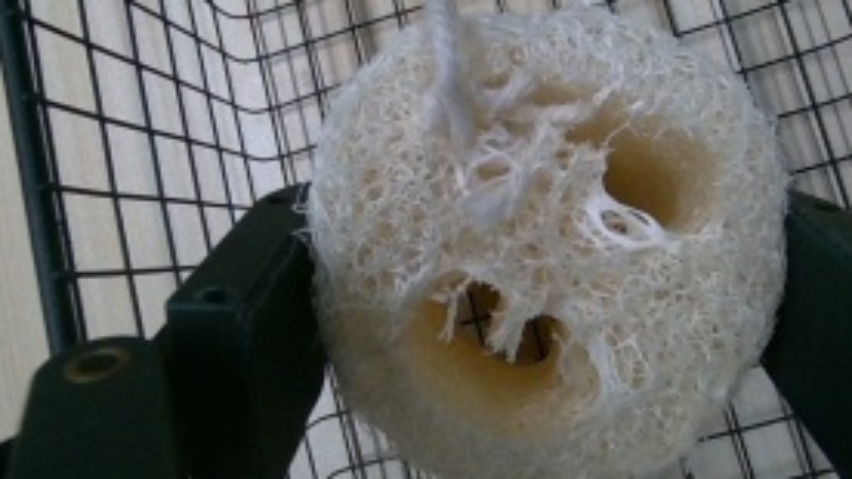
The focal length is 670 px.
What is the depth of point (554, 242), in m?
0.076
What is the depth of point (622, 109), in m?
0.079
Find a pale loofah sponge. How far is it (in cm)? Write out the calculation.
Location: (544, 199)
Edges: (314, 242), (783, 257)
Size in pixels = sqrt((783 - 314)^2 + (257 - 242)^2) = 469 px
Real size ≈ 5.6 cm
Distance from the camera = focal length * real size / size in pixels = 670 * 5.6 / 469 = 8.0 cm
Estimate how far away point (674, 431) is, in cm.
7.7
